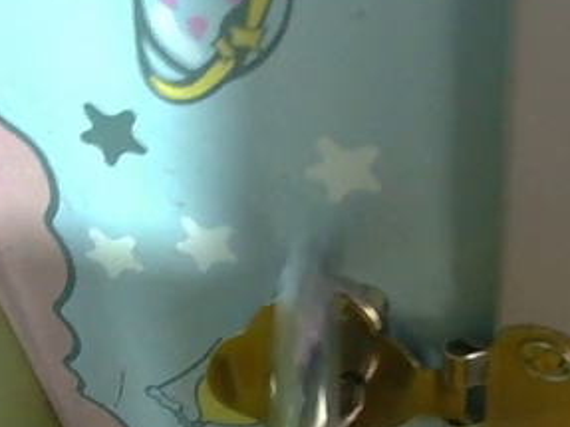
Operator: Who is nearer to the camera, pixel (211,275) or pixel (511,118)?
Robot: Pixel (511,118).
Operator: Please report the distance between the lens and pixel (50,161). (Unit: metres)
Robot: 0.076 m.
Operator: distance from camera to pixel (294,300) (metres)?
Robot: 0.072 m.
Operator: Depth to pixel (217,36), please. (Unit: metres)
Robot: 0.065 m.
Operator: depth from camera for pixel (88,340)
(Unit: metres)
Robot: 0.093 m.
